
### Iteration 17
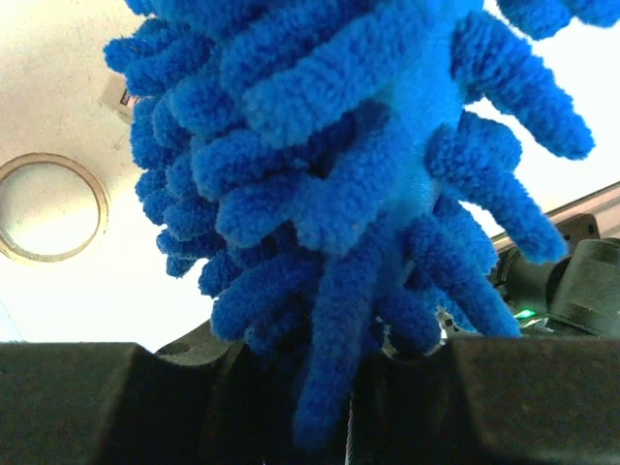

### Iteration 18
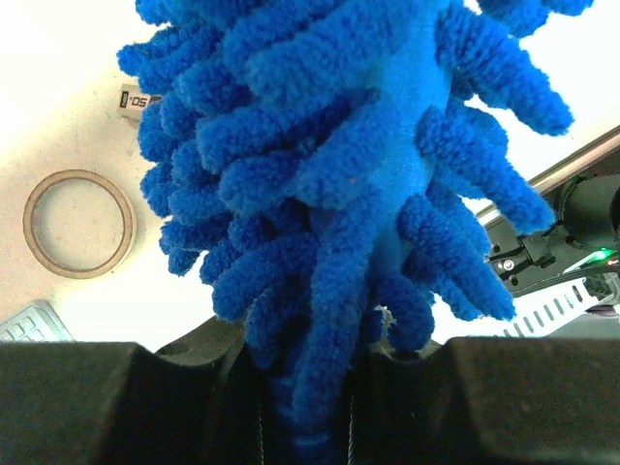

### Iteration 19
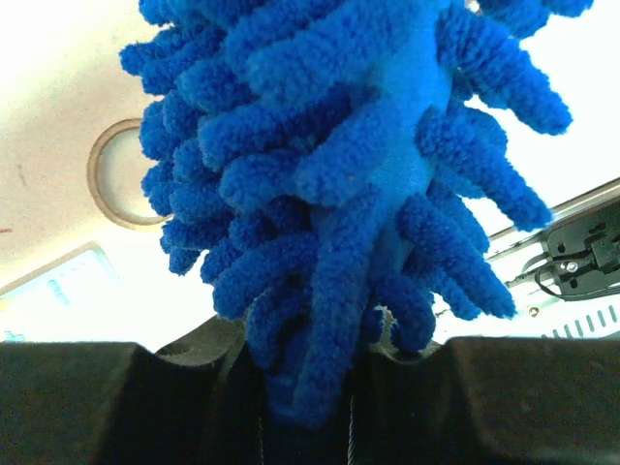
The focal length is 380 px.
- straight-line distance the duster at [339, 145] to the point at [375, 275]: 2.9 centimeters.
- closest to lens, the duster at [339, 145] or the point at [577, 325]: The duster at [339, 145].
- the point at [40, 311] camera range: 32.2 centimeters.
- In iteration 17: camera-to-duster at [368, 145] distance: 6.6 centimeters.
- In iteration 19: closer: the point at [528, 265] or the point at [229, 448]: The point at [229, 448].
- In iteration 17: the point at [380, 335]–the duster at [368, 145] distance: 4.1 centimeters.
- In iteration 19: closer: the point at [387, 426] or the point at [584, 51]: The point at [387, 426].
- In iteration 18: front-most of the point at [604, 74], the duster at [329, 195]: The duster at [329, 195].
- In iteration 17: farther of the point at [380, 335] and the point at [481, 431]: The point at [380, 335].
